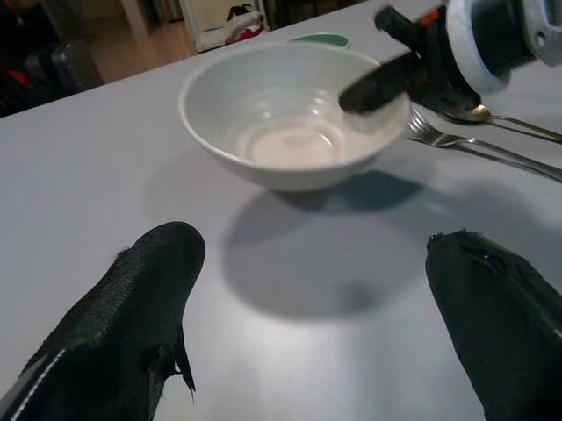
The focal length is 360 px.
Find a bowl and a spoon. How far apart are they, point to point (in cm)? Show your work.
Bowl: at (260, 107), depth ~ 30.8 cm
Spoon: at (479, 116), depth ~ 35.8 cm
Gap across the image ~ 21.8 cm
Depth gap = 35.8 - 30.8 = 5.0 cm
Total distance = sqrt(gap across the image**2 + depth gap**2) = sqrt(21.8**2 + 5.0**2) = 22.4 cm
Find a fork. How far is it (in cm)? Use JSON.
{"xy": [424, 133], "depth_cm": 35.0}
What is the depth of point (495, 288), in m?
0.070
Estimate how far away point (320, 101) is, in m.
0.309
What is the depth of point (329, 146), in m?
0.296
